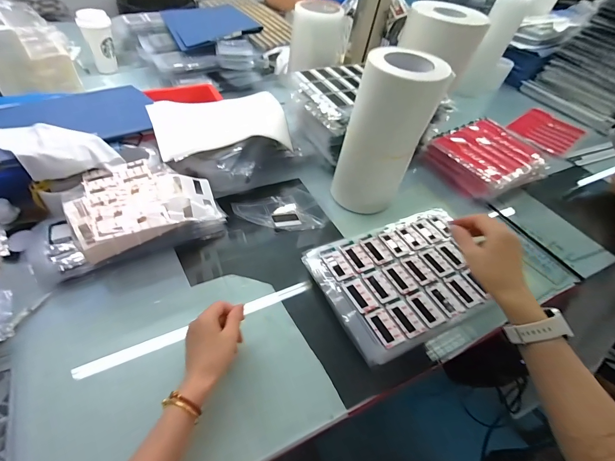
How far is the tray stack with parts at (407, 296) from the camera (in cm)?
52.8
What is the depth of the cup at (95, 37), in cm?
93.0
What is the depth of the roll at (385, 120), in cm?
58.2
